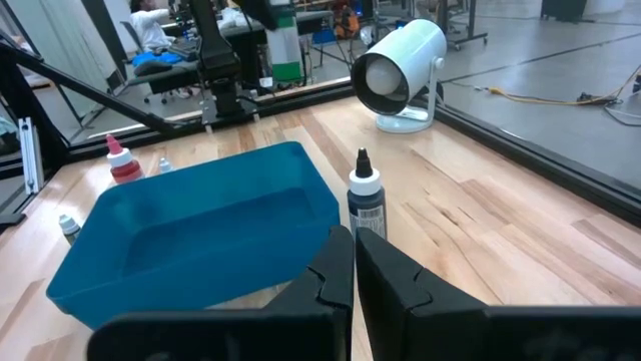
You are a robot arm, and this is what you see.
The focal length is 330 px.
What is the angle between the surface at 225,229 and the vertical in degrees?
~90°.
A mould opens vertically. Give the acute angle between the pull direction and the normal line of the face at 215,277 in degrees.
~84°.
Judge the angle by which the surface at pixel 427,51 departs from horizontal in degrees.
~56°.
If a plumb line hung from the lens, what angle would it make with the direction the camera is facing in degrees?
~58°.
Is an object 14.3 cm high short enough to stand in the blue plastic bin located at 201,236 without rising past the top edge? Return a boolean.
False
